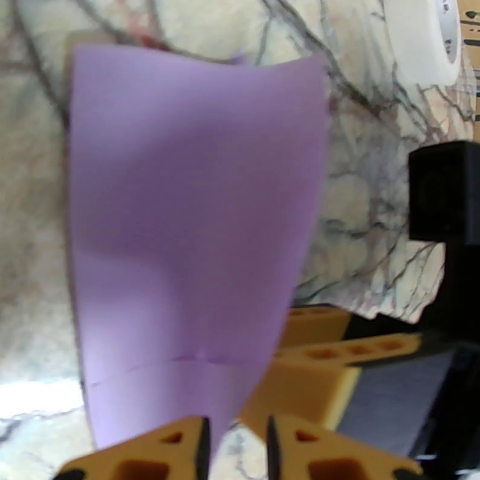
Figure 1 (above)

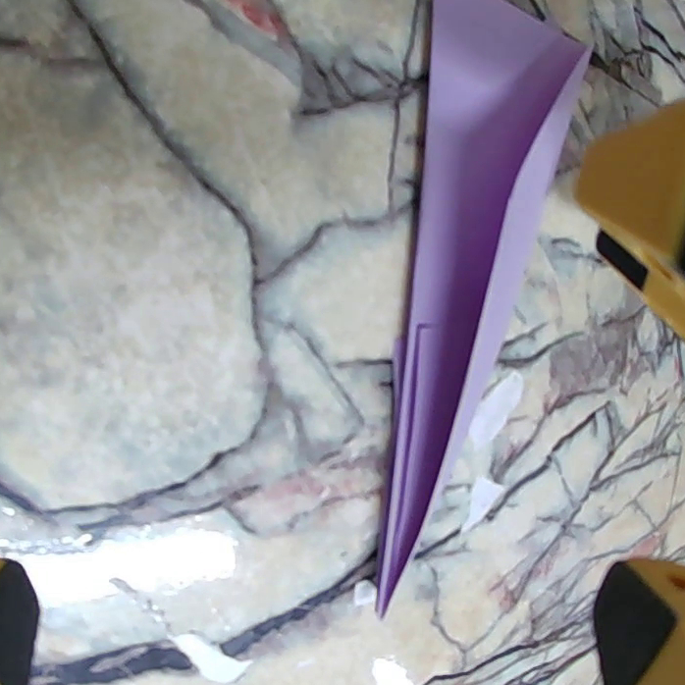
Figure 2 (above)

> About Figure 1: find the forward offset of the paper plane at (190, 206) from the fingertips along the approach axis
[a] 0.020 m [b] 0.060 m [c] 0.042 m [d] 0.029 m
[b] 0.060 m
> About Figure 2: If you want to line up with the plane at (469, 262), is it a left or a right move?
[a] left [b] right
[b] right
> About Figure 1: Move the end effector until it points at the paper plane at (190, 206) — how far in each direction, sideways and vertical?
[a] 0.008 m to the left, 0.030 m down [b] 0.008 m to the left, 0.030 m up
[b] 0.008 m to the left, 0.030 m up
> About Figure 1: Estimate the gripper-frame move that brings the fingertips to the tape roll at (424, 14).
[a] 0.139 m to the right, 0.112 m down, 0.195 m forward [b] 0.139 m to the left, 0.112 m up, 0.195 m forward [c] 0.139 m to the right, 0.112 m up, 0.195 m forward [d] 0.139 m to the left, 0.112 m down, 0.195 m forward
[c] 0.139 m to the right, 0.112 m up, 0.195 m forward
